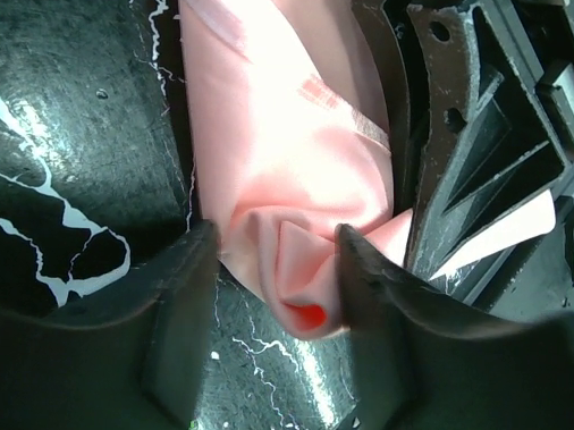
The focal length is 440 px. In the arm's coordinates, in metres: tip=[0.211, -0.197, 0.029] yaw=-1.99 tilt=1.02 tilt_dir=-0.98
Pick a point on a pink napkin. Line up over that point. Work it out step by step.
Pink napkin: at (288, 106)
Spot straight below the gripper: (273, 233)
Error right in the image ≈ 0.006 m
Error up in the image ≈ 0.044 m
Image right, in the arm's axes = (cos(yaw), sin(yaw)) = (cos(-1.99), sin(-1.99)) = (-0.407, -0.913)
Image up, in the arm's axes = (-sin(yaw), cos(yaw)) = (0.913, -0.407)
Move = error right × image right + error up × image up = 0.006 × (-0.407, -0.913) + 0.044 × (0.913, -0.407) = (0.038, -0.023) m
Goal = tip + move = (0.211, -0.197) + (0.038, -0.023) = (0.249, -0.220) m
Length of the move = √(0.038² + (-0.023)²) = 0.044 m
Lined up already (within 0.02 m)? 0.044 ≥ 0.02, so no
